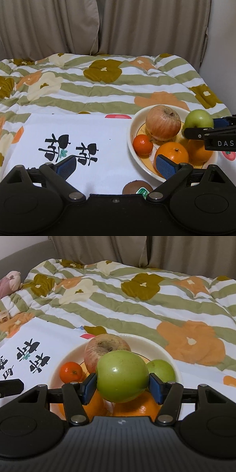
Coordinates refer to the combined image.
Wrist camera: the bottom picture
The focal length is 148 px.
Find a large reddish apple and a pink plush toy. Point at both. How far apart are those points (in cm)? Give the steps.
Large reddish apple: pixel (99, 346), depth ≈ 20.4 cm
Pink plush toy: pixel (0, 288), depth ≈ 79.3 cm
Gap in the image plane ≈ 98.1 cm
Depth gap = 79.3 - 20.4 = 58.9 cm
Total distance = sqrt(gap in the image plane^2 + depth gap^2) = sqrt(98.1^2 + 58.9^2) = 114.4 cm
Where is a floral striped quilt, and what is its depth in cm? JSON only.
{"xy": [158, 302], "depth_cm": 69.1}
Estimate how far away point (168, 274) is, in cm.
96.6
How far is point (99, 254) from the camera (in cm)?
122.3
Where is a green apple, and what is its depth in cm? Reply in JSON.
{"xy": [122, 378], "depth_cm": 11.9}
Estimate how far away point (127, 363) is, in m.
0.125
